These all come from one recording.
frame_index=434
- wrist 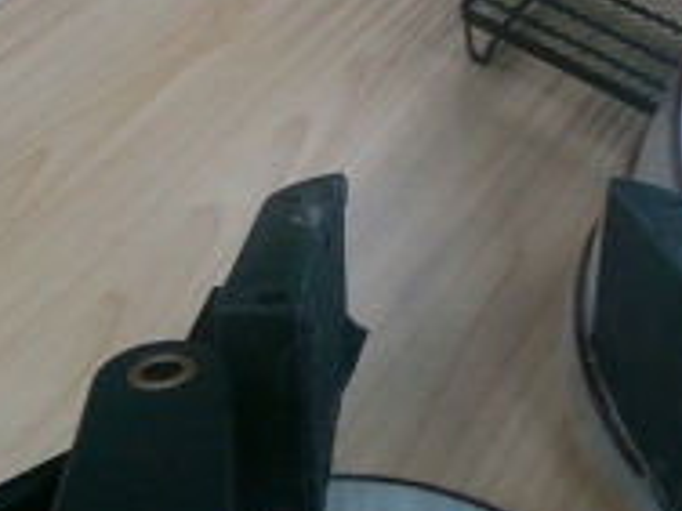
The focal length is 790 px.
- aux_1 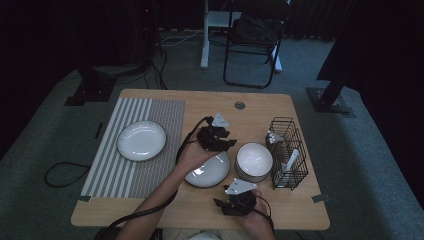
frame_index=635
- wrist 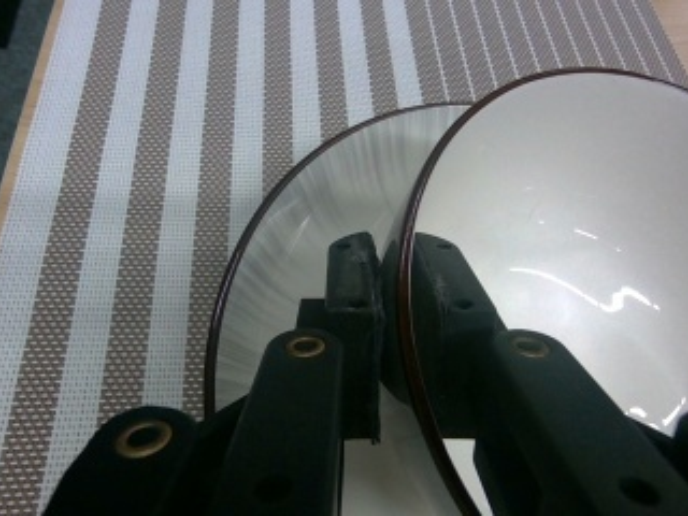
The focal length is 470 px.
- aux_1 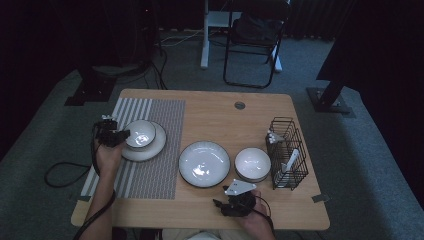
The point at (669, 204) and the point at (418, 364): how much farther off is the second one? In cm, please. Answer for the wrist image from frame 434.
14.7 cm
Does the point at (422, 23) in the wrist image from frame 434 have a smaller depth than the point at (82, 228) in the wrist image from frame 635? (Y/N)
N
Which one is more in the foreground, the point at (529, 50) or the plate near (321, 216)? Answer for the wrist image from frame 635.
the plate near (321, 216)
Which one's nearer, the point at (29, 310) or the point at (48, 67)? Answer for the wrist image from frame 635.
the point at (29, 310)
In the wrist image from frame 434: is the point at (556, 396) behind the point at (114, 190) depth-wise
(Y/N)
N
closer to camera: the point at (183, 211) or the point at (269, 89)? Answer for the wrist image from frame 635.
the point at (183, 211)
